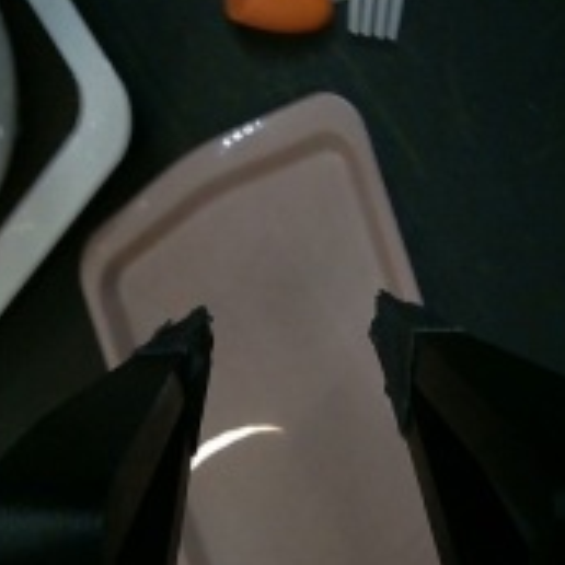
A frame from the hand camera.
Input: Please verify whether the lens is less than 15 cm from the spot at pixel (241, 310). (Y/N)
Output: N
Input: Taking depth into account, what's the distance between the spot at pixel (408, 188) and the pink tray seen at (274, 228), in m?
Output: The 3D distance between the spot at pixel (408, 188) and the pink tray seen at (274, 228) comes to 0.06 m.
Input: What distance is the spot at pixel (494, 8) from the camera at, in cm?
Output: Looking through the camera, the spot at pixel (494, 8) is about 23 cm away.
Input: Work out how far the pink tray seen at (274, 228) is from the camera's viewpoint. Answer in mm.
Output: The pink tray seen at (274, 228) sits 248 mm from the camera.
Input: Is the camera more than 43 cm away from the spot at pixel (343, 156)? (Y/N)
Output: N
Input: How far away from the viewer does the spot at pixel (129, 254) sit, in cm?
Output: Relative to the camera, the spot at pixel (129, 254) sits at a depth of 25 cm.
